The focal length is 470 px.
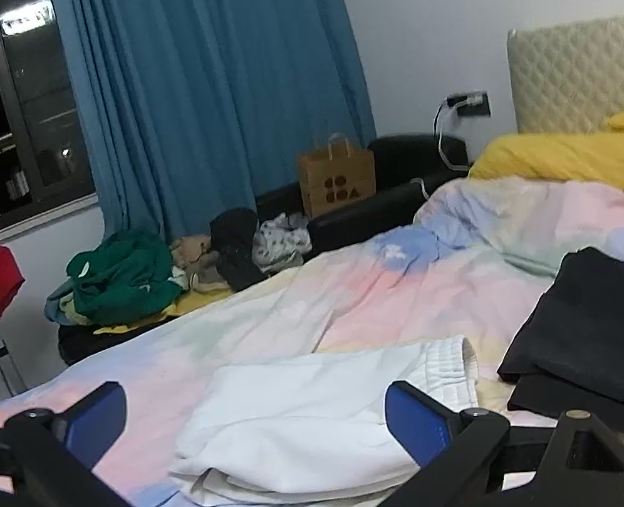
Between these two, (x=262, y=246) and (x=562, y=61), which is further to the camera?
(x=262, y=246)

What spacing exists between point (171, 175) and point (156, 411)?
1.46 m

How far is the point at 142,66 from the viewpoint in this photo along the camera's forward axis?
1.81 meters

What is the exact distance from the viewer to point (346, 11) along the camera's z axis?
86.68 inches

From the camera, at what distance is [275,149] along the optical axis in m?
2.11

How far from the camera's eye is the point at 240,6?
1.95 metres

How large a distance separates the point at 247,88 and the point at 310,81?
32.8 cm

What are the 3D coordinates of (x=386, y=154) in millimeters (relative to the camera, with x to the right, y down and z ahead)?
(345, -455, 2086)

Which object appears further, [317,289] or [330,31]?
[330,31]

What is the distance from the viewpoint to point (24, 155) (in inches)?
72.38

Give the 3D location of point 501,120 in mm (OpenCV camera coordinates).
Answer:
(778, -544, 1731)

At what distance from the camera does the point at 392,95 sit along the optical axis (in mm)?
2194

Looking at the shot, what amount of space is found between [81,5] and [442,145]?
1682 millimetres

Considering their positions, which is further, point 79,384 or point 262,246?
point 262,246

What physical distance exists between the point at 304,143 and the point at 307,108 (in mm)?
172

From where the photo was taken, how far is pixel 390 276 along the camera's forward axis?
910mm

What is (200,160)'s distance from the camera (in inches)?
77.06

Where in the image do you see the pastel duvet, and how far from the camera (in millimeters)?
[185,352], 761 millimeters
